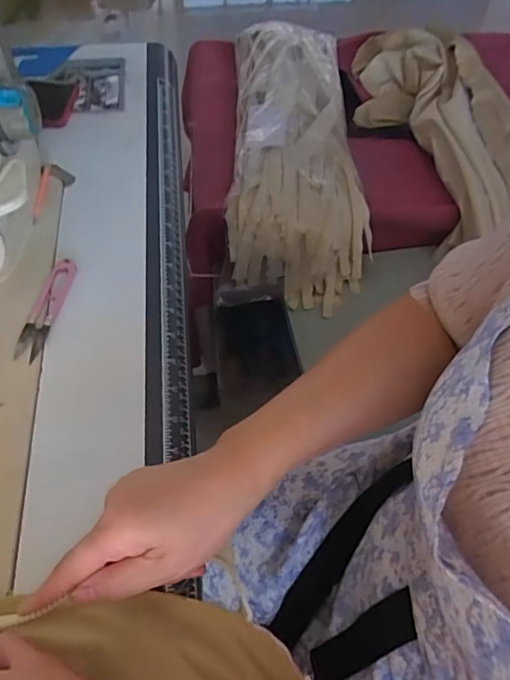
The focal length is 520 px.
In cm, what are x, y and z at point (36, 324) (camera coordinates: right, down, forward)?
(-18.1, -1.3, 42.9)

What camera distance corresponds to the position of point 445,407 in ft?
0.91

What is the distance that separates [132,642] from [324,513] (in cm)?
23.7

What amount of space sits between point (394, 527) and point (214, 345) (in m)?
0.74

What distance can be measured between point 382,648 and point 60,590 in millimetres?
241

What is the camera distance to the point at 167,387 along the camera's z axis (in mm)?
404

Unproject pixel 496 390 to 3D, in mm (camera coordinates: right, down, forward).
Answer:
(120, 25, 258)

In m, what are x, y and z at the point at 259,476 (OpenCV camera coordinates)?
(0.003, 0.081, 0.308)

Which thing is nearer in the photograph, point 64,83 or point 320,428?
point 320,428

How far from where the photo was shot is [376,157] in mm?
851

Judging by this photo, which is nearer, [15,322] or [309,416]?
[309,416]

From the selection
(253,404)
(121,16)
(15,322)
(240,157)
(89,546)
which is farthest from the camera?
(121,16)

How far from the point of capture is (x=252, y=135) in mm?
806

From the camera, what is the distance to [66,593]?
0.29 metres

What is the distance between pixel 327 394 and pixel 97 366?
7.57 inches

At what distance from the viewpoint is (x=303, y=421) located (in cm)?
32.9

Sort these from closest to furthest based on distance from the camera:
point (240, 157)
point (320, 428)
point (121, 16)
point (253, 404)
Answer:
point (320, 428)
point (240, 157)
point (253, 404)
point (121, 16)

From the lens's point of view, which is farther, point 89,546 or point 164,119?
point 164,119

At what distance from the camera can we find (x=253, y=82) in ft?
2.86

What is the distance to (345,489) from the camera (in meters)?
0.49

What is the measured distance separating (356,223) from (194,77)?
0.44 m

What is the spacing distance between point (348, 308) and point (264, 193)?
21.3 centimetres

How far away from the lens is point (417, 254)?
851mm
